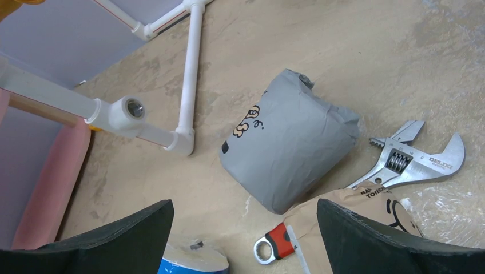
Estimate the grey-wrapped paper towel roll located at (293, 136)'s real width, not how big it looks in the image. about 10.5 centimetres
Give me the depth of the grey-wrapped paper towel roll located at (293, 136). about 24.1 centimetres
